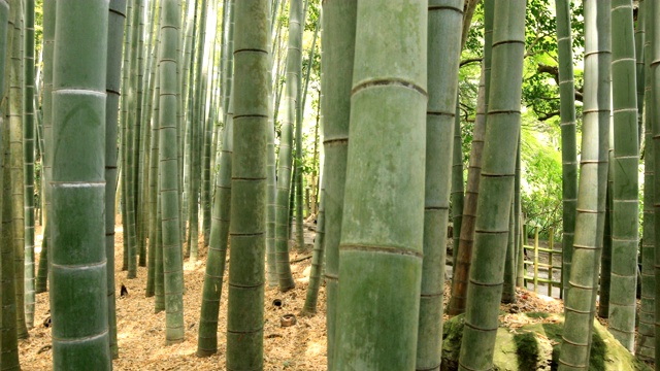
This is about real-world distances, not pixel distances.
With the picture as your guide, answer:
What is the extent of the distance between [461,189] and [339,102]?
3368 mm

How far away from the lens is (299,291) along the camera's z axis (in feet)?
18.3

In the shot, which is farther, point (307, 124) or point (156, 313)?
point (307, 124)

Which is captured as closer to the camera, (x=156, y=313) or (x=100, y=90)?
(x=100, y=90)

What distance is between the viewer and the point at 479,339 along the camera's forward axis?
1904mm

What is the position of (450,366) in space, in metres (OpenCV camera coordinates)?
(0.78, 1.18, 3.10)

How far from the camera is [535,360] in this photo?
2.86 m

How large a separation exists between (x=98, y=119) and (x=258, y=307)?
42.0 inches

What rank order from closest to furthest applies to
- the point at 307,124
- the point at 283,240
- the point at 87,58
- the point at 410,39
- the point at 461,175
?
1. the point at 410,39
2. the point at 87,58
3. the point at 461,175
4. the point at 283,240
5. the point at 307,124

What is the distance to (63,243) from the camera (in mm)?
1390

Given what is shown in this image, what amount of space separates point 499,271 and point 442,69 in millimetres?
1042

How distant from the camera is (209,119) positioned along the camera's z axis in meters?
7.29

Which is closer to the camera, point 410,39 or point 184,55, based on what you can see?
point 410,39

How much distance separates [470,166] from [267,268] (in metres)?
2.95

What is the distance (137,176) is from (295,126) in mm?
2464

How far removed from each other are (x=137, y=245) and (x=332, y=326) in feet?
23.8

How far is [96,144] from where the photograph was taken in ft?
4.61

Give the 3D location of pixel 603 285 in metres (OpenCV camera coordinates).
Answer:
(2.61, 0.96, 4.52)

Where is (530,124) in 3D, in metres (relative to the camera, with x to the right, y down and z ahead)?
(3.11, -0.95, 7.36)

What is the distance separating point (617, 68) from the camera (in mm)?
2525

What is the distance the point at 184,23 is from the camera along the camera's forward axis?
6188mm

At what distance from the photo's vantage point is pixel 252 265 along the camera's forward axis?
2049mm

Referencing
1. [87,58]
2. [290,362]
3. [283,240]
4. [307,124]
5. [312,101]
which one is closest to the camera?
[87,58]
